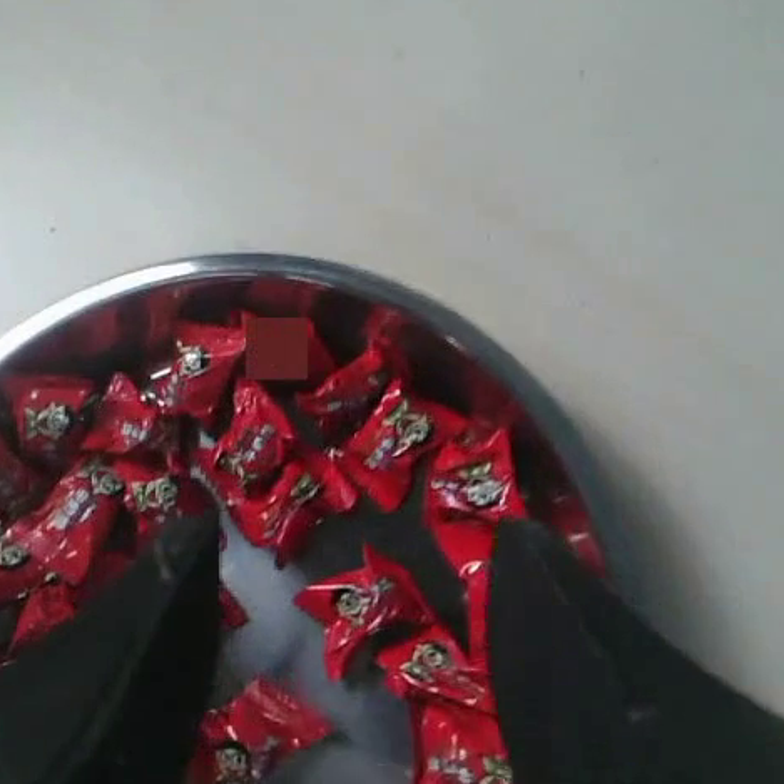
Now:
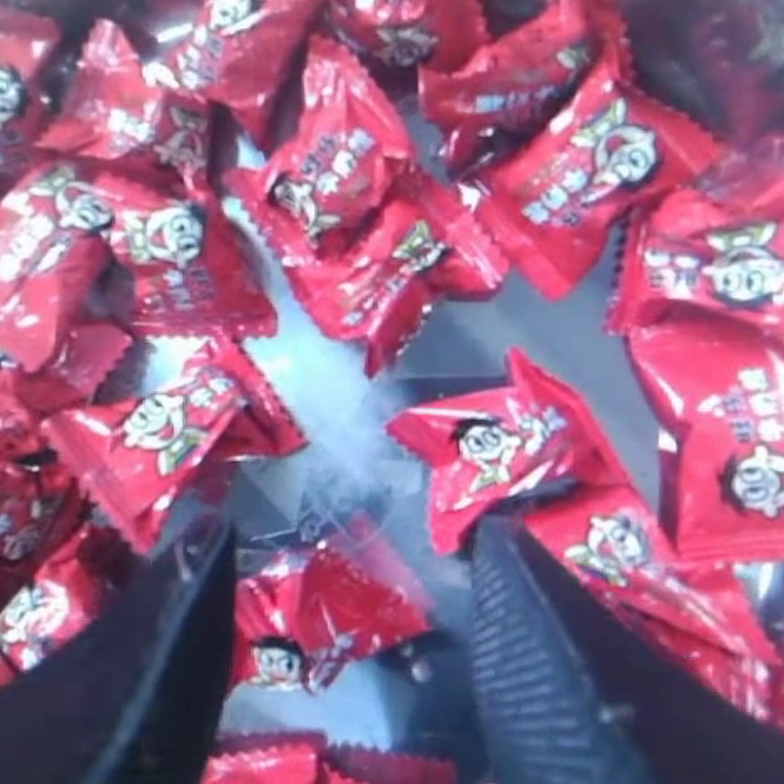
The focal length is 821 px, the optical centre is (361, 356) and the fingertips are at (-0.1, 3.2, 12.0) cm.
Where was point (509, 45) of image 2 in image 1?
[344, 373]
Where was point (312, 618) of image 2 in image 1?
[253, 725]
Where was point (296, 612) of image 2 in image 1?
[242, 723]
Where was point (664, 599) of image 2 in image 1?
[456, 688]
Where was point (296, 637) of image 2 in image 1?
[243, 740]
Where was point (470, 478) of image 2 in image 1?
[345, 628]
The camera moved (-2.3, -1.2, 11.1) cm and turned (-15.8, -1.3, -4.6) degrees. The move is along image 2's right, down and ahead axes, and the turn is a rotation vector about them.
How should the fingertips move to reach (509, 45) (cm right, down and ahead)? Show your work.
Match in image 1: (344, 373)
Lens distortion: small
With the camera's turn undone = (344, 373) rotated by (15.8, 1.3, 4.6) degrees = (370, 141)
Shift in x = 370 - 509 = -139 px
Pixels from centre = 370 - 361 = 9 px
Depth = (focal length * move right - pixels from centre * move ahead) / shift = (821 * (-2.3) - 9 * 11.1) / (-139) = (-1888.3 - 99.9) / (-139) = -1988.2 / (-139) = 14.3 cm
Right of the camera = (x - centre x) * depth / focal length = (509 - 361) * 14.3 / 821 = 2.6 cm
Down from the camera = (y - centre y) * depth / focal length = (45 - 356) * 14.3 / 821 = -5.4 cm
Offset = (right, down, depth) - fingertips = (2.6, -5.4, 14.3) - (-0.1, 3.2, 12.0) = (2.7, -8.6, 2.3) cm
If I closed now, would that point be between the fingertips? no
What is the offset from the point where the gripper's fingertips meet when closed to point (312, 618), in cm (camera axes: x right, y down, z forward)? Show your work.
Match in image 1: (253, 725)
Lens distortion: small
With the camera's turn undone = (253, 725) rotated by (15.8, 1.3, 4.6) degrees = (261, 469)
Shift in y = 469 - 618 = -149 px
Pixels from centre = 469 - 356 = 113 px
Depth = (focal length * move down - pixels from centre * move ahead) / shift = (821 * (-1.2) - 113 * 11.1) / (-149) = (-985.2 - 1254.3) / (-149) = -2239.5 / (-149) = 15.0 cm
Right of the camera = (x - centre x) * depth / focal length = (312 - 361) * 15.0 / 821 = -0.9 cm
Down from the camera = (y - centre y) * depth / focal length = (618 - 356) * 15.0 / 821 = 4.8 cm
Offset = (right, down, depth) - fingertips = (-0.9, 4.8, 15.0) - (-0.1, 3.2, 12.0) = (-0.8, 1.6, 3.0) cm
If I closed now, would that point be between the fingertips? no
